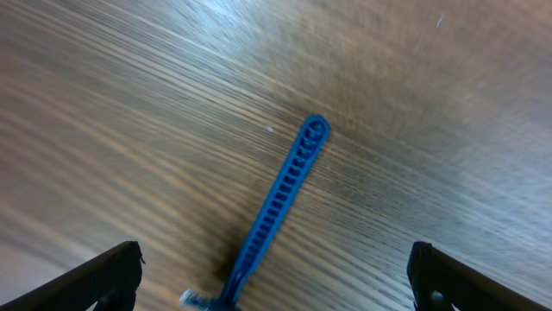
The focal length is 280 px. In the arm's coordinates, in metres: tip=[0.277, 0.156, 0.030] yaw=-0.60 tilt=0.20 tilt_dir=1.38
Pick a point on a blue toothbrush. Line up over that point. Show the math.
Blue toothbrush: at (309, 141)
Going straight down, the gripper lands at: (281, 203)
Offset right in the image ≈ 0.012 m
Offset up in the image ≈ 0.031 m
Image right, in the arm's axes = (cos(yaw), sin(yaw)) = (cos(-0.60), sin(-0.60)) = (0.825, -0.565)
Image up, in the arm's axes = (-sin(yaw), cos(yaw)) = (0.565, 0.825)
Move = offset right × image right + offset up × image up = 0.012 × (0.825, -0.565) + 0.031 × (0.565, 0.825) = (0.027, 0.019) m
New position = tip + move = (0.277, 0.156) + (0.027, 0.019) = (0.304, 0.175) m
Distance to move = √(0.027² + 0.019²) = 0.033 m
Lined up before the move (within 0.02 m)? 0.033 ≥ 0.02, so no
